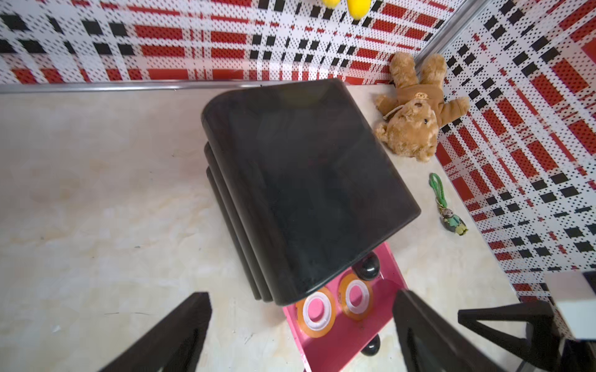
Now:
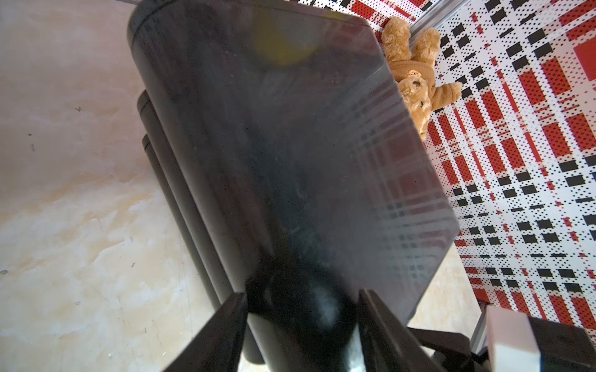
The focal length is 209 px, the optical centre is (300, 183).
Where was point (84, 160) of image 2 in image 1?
[175, 184]
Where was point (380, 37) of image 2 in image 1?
[388, 69]
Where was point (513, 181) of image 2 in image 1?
[549, 184]
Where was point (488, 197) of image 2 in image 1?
[525, 204]
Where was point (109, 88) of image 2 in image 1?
[188, 141]
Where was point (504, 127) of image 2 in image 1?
[527, 131]
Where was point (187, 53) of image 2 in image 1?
[228, 122]
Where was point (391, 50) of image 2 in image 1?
[399, 79]
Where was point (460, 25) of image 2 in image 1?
[464, 46]
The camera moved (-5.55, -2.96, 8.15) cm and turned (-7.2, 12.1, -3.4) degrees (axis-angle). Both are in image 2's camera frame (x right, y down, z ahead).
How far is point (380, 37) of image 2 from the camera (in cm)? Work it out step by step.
Same point in image 1: (388, 69)
Lens distortion: small, but non-square pixels can throw off triangulation
Estimated depth ≈ 56.2 cm
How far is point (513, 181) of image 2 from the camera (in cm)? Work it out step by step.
Same point in image 1: (549, 184)
Lens distortion: small
With the camera's turn undone = (549, 184) rotated by (7.2, -12.1, 3.4) degrees = (463, 171)
Parallax in x = 463 - 513 = -50 px
Pixels from centre = 463 - 300 = 163 px
Depth = (focal length × move right - pixels from centre × move ahead) / parallax = (209 × (-5.55) - 163 × 8.15) / (-50) = (-1159.95 - 1328.45) / (-50) = -2488.4 / (-50) = 49.8 cm
